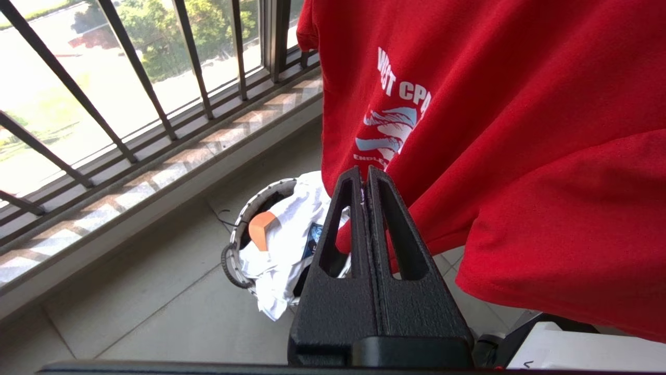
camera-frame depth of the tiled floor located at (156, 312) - 1.166 meters
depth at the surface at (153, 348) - 1.125 meters
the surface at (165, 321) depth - 1.160 meters
